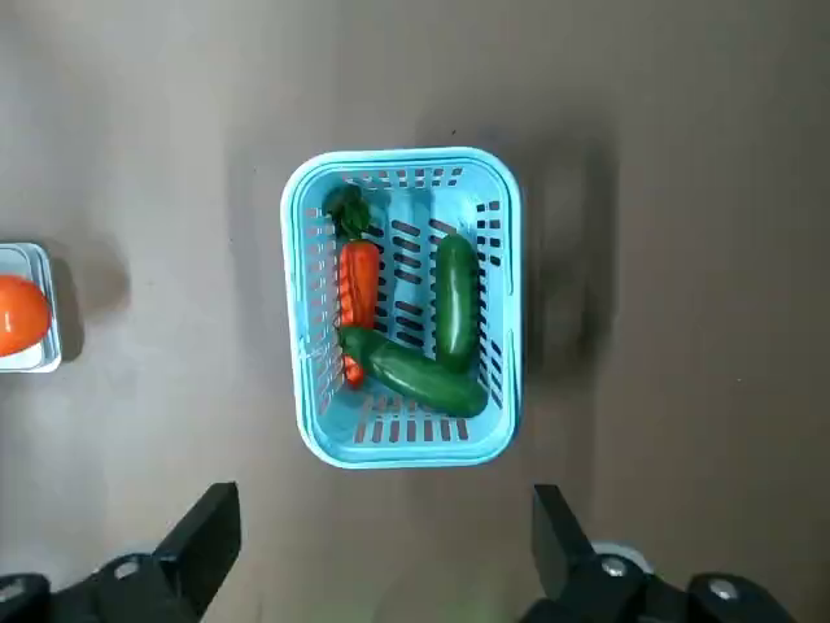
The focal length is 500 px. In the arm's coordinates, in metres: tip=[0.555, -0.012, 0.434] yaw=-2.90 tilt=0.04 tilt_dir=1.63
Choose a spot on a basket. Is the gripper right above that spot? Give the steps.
Basket: at (424, 194)
Spot straight below the gripper: (413, 303)
Offset right in the picture ≈ 0.014 m
Offset up in the picture ≈ 0.122 m
Picture right, in the arm's axes = (cos(yaw), sin(yaw)) = (cos(-2.90), sin(-2.90)) = (-0.971, -0.239)
Picture up, in the arm's axes = (-sin(yaw), cos(yaw)) = (0.239, -0.971)
Move = offset right × picture right + offset up × picture up = 0.014 × (-0.971, -0.239) + 0.122 × (0.239, -0.971) = (0.016, -0.122) m
Goal = tip + move = (0.555, -0.012) + (0.016, -0.122) = (0.571, -0.134) m
Distance to move = √(0.016² + (-0.122)²) = 0.123 m
Lined up (within 0.02 m)? 0.123 ≥ 0.02, so no
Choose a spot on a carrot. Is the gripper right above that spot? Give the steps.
Carrot: at (358, 266)
Spot straight below the gripper: (413, 303)
Offset right in the picture ≈ -0.057 m
Offset up in the picture ≈ 0.045 m
Picture right, in the arm's axes = (cos(yaw), sin(yaw)) = (cos(-2.90), sin(-2.90)) = (-0.971, -0.239)
Picture up, in the arm's axes = (-sin(yaw), cos(yaw)) = (0.239, -0.971)
Move = offset right × picture right + offset up × picture up = -0.057 × (-0.971, -0.239) + 0.045 × (0.239, -0.971) = (0.066, -0.030) m
Goal = tip + move = (0.555, -0.012) + (0.066, -0.030) = (0.621, -0.042) m
Distance to move = √(0.066² + (-0.030)²) = 0.072 m
Lined up (within 0.02 m)? 0.072 ≥ 0.02, so no
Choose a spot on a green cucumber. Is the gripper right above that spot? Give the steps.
Green cucumber: at (398, 366)
Spot straight below the gripper: (413, 303)
Offset right in the picture ≈ -0.013 m
Offset up in the picture ≈ -0.054 m
Picture right, in the arm's axes = (cos(yaw), sin(yaw)) = (cos(-2.90), sin(-2.90)) = (-0.971, -0.239)
Picture up, in the arm's axes = (-sin(yaw), cos(yaw)) = (0.239, -0.971)
Move = offset right × picture right + offset up × picture up = -0.013 × (-0.971, -0.239) + (-0.054) × (0.239, -0.971) = (0.000, 0.056) m
Goal = tip + move = (0.555, -0.012) + (0.000, 0.056) = (0.555, 0.044) m
Distance to move = √(0.000² + 0.056²) = 0.056 m
Lined up (within 0.02 m)? 0.056 ≥ 0.02, so no
